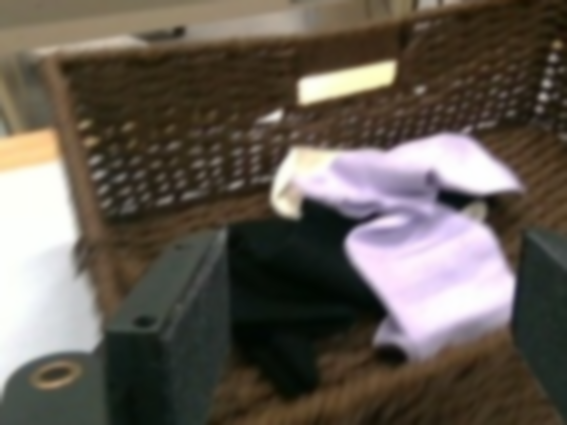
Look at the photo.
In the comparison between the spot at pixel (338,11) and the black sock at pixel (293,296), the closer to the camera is the black sock at pixel (293,296).
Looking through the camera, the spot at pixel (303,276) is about 29.4 cm away.
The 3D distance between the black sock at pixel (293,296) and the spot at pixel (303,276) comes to 1.2 cm.
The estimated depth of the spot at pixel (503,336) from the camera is 15.1 cm.
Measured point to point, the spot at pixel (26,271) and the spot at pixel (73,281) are 3.4 cm apart.
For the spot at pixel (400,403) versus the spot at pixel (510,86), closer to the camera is the spot at pixel (400,403).
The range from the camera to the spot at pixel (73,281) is 34.1 cm.
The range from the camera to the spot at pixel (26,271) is 34.9 cm.
